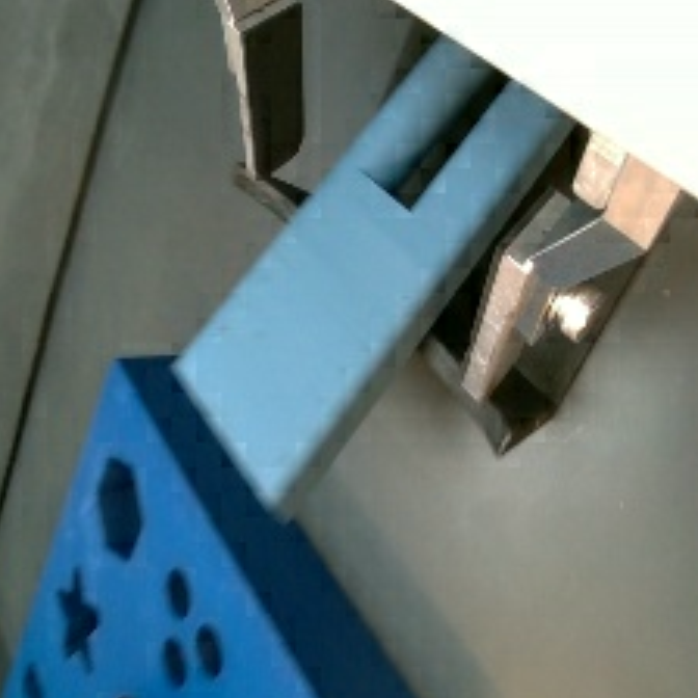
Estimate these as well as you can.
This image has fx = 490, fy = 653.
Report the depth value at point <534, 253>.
11 centimeters
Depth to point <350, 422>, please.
14 centimeters
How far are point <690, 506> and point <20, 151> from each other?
42 centimeters
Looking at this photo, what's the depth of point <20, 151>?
34 centimeters
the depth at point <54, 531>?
39 centimeters
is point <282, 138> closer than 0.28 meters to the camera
Yes
